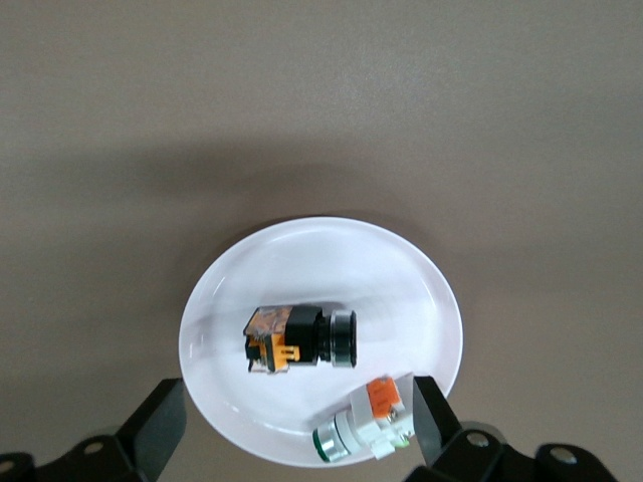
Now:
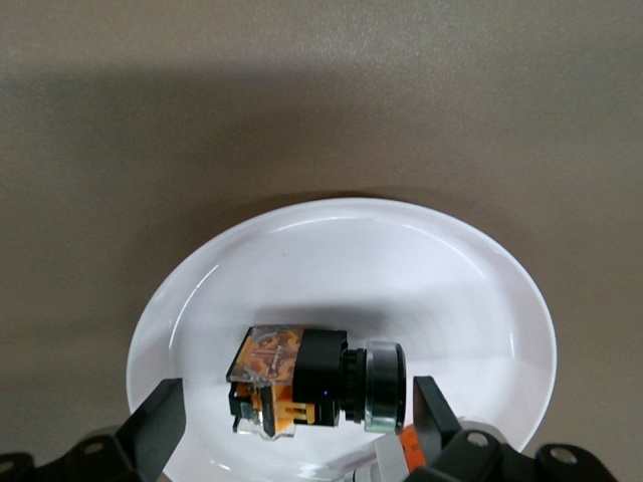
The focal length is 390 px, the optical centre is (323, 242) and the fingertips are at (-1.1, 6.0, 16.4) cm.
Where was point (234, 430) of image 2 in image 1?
[249, 370]
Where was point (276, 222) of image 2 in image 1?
[272, 235]
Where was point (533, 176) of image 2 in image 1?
[435, 200]
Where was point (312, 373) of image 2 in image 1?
[297, 327]
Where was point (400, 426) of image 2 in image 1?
[353, 361]
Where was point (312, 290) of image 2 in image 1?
[298, 280]
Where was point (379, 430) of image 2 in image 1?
[341, 365]
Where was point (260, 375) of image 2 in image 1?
[264, 330]
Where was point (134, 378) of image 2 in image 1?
[183, 340]
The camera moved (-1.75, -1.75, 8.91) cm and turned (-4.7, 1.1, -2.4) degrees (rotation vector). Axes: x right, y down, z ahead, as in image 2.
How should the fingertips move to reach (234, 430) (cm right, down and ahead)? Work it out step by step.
Same point in image 1: (249, 370)
Lens distortion: small
With the camera's turn undone = (249, 370) rotated by (4.7, -1.1, 2.4) degrees = (238, 333)
Shift in y = 333 − 430 = -97 px
Pixels from centre = 333 − 242 = 91 px
Depth = (focal length × move down − pixels from centre × move ahead) ÷ shift = (390 × (-1.75) − 91 × 8.91) ÷ (-97) = (-682.5 − 810.81) ÷ (-97) = -1493.31 ÷ (-97) = 15.4 cm
Right of the camera = (x − centre x) × depth ÷ focal length = (234 − 323) × 15.4 ÷ 390 = -3.5 cm
Down from the camera = (y − centre y) × depth ÷ focal length = (430 − 242) × 15.4 ÷ 390 = 7.4 cm
Offset = (right, down, depth) − fingertips = (-3.5, 7.4, 15.4) − (-1.1, 6.0, 16.4) = (-2.4, 1.4, -1.0) cm
Would closing now pinch that exact spot? maybe
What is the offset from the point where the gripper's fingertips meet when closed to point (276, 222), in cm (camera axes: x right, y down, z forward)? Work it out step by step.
Same point in image 1: (272, 235)
Lens distortion: small
With the camera's turn undone = (272, 235) rotated by (4.7, -1.1, 2.4) degrees = (265, 201)
Shift in y = 201 − 222 = -21 px
Pixels from centre = 201 − 242 = -41 px
Depth = (focal length × move down − pixels from centre × move ahead) ÷ shift = (390 × (-1.75) − (-41) × 8.91) ÷ (-21) = (-682.5 − (-365.31)) ÷ (-21) = -317.19 ÷ (-21) = 15.1 cm
Right of the camera = (x − centre x) × depth ÷ focal length = (276 − 323) × 15.1 ÷ 390 = -1.8 cm
Down from the camera = (y − centre y) × depth ÷ focal length = (222 − 242) × 15.1 ÷ 390 = -0.8 cm
Offset = (right, down, depth) − fingertips = (-1.8, -0.8, 15.1) − (-1.1, 6.0, 16.4) = (-0.7, -6.8, -1.3) cm
Would closing now pinch that exact spot? no
